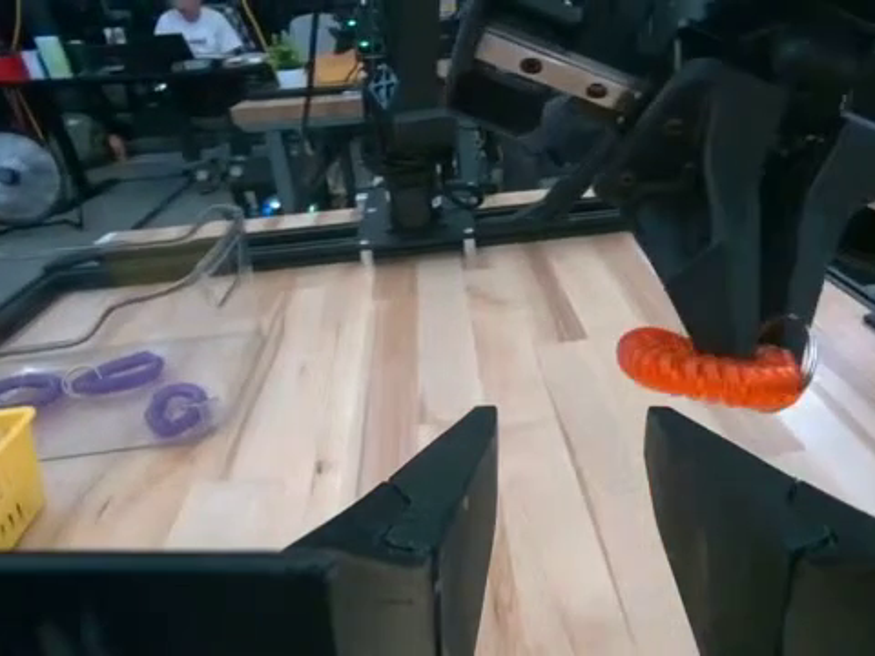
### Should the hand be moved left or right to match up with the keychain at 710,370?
right

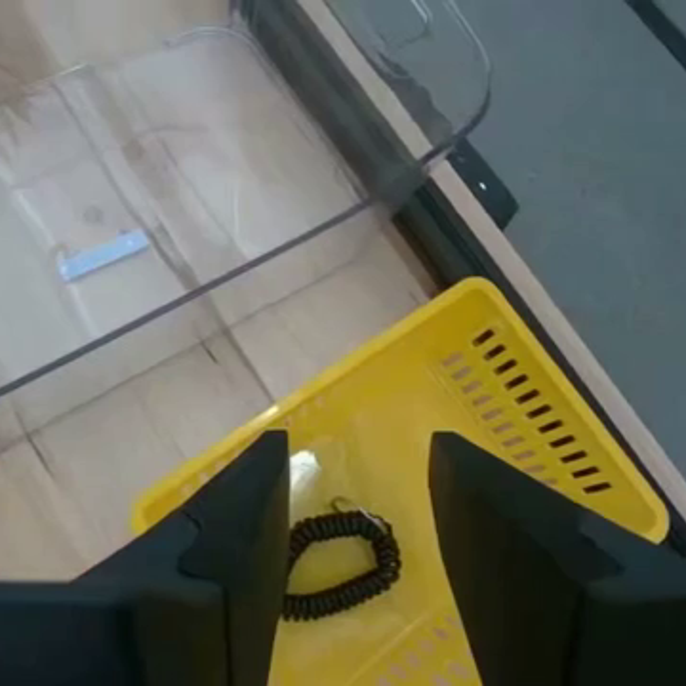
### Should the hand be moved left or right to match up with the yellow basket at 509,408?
right

